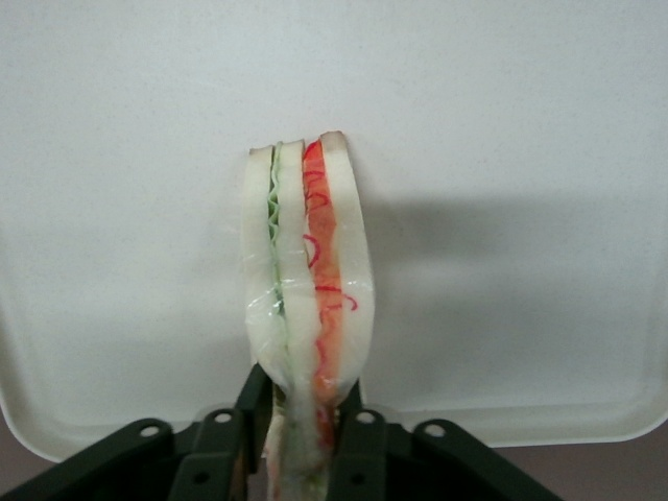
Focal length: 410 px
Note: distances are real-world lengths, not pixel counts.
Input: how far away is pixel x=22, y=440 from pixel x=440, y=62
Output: 31.1 centimetres
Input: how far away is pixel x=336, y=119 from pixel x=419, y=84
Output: 4.2 centimetres
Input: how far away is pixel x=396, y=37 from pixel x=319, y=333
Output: 13.9 centimetres
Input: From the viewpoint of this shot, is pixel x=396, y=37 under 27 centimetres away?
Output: yes
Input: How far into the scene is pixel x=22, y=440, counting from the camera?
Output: 23.8 centimetres
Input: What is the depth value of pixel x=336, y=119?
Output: 19.5 centimetres
